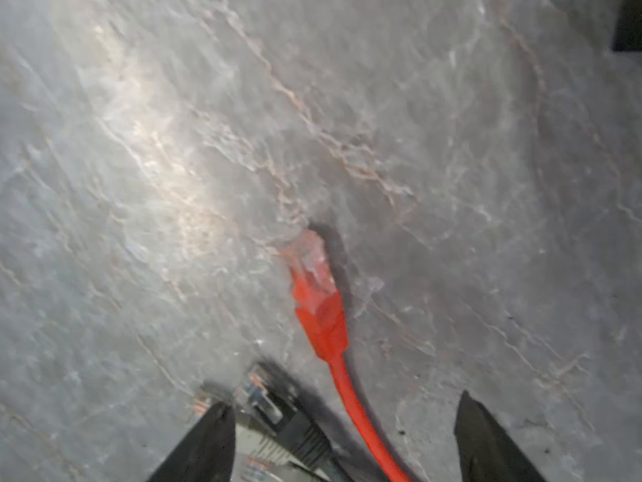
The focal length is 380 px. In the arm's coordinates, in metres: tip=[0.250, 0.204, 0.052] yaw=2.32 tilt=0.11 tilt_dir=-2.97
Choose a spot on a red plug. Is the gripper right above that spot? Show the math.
Red plug: pixel (313, 280)
Spot straight below the gripper: (334, 331)
Error right in the image ≈ -0.006 m
Error up in the image ≈ 0.017 m
Image right, in the arm's axes = (cos(yaw), sin(yaw)) = (cos(2.32), sin(2.32)) = (-0.681, 0.732)
Image up, in the arm's axes = (-sin(yaw), cos(yaw)) = (-0.732, -0.681)
Move = error right × image right + error up × image up = -0.006 × (-0.681, 0.732) + 0.017 × (-0.732, -0.681) = (-0.008, -0.016) m
Goal = tip + move = (0.250, 0.204) + (-0.008, -0.016) = (0.242, 0.188) m
Length of the move = √((-0.008)² + (-0.016)²) = 0.018 m
Lined up (within 0.02 m)? 0.018 < 0.02, so yes
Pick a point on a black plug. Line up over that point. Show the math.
Black plug: pixel (267, 400)
Spot straight below the gripper: (334, 331)
Error right in the image ≈ -0.024 m
Error up in the image ≈ -0.031 m
Image right, in the arm's axes = (cos(yaw), sin(yaw)) = (cos(2.32), sin(2.32)) = (-0.681, 0.732)
Image up, in the arm's axes = (-sin(yaw), cos(yaw)) = (-0.732, -0.681)
Move = error right × image right + error up × image up = -0.024 × (-0.681, 0.732) + (-0.031) × (-0.732, -0.681) = (0.039, 0.004) m
Goal = tip + move = (0.250, 0.204) + (0.039, 0.004) = (0.289, 0.208) m
Length of the move = √(0.039² + 0.004²) = 0.039 m
Already lined up (within 0.02 m)? 0.039 ≥ 0.02, so no
